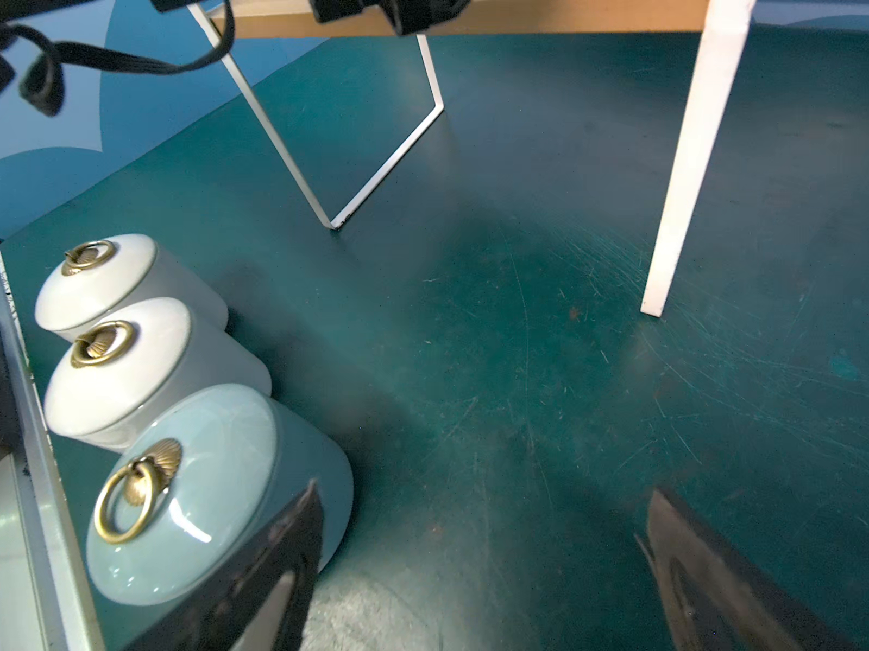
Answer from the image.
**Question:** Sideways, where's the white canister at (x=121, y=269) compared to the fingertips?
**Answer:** left: 23.1 cm

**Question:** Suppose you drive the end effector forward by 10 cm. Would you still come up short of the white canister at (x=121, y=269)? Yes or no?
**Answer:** yes

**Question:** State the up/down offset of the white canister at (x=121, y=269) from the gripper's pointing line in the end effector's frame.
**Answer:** up: 0.2 cm

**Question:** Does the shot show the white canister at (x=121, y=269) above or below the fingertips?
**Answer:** above

